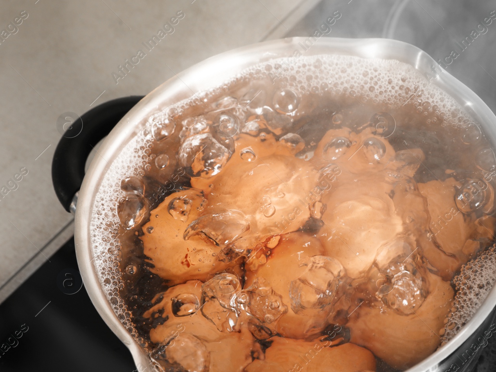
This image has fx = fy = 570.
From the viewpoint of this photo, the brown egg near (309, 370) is 224 millimetres away.
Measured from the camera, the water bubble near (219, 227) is 255 millimetres away.
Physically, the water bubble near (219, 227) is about 29 millimetres in length.
